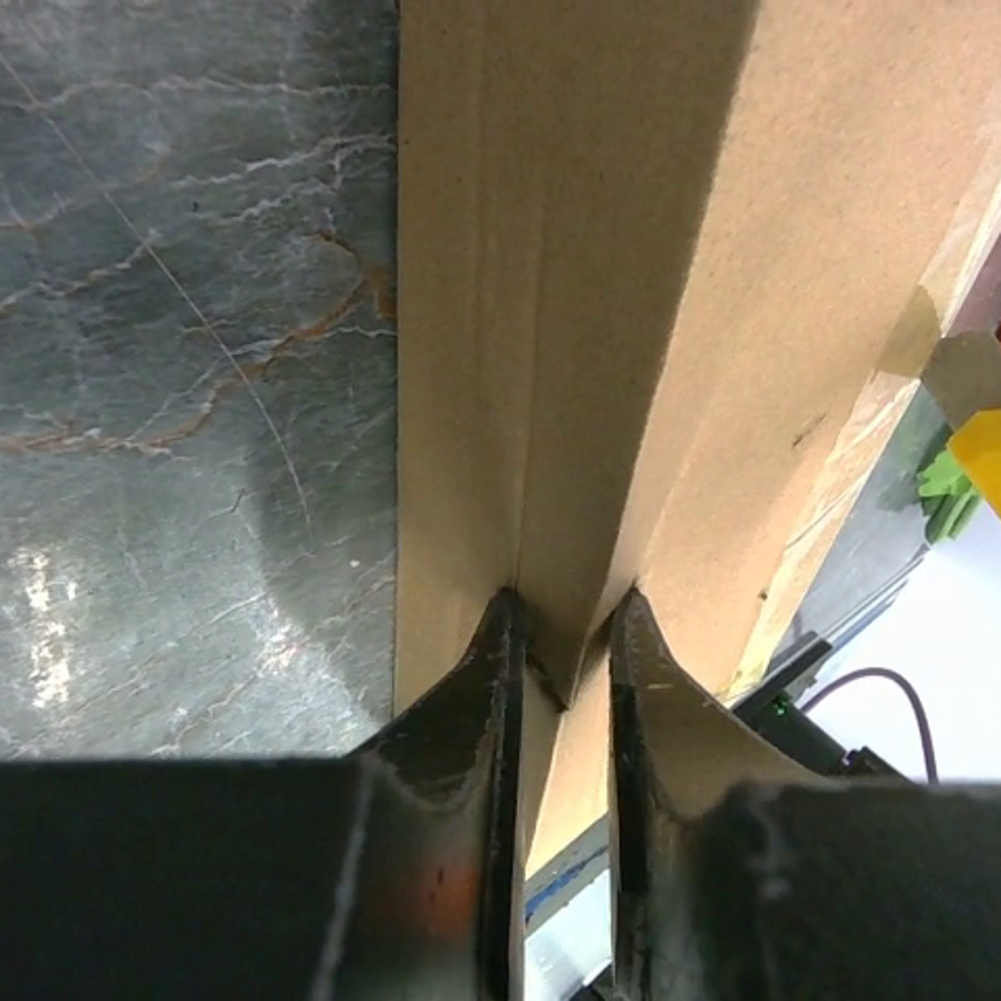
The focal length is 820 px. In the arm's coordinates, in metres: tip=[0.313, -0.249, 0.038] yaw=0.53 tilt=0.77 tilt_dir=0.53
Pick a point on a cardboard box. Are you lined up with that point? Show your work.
Cardboard box: at (678, 213)
Spot straight below the gripper: (452, 506)
Error right in the picture ≈ 0.000 m
Error up in the picture ≈ 0.086 m
Picture right, in the arm's axes = (cos(yaw), sin(yaw)) = (cos(0.53), sin(0.53)) = (0.863, 0.506)
Picture up, in the arm's axes = (-sin(yaw), cos(yaw)) = (-0.506, 0.863)
Move = error right * picture right + error up * picture up = 0.000 * (0.863, 0.506) + 0.086 * (-0.506, 0.863) = (-0.044, 0.074) m
Target = tip + move = (0.313, -0.249) + (-0.044, 0.074) = (0.269, -0.175) m
Distance to move = sqrt((-0.044)^2 + 0.074^2) = 0.086 m
Lined up (within 0.02 m)? 0.086 >= 0.02, so no
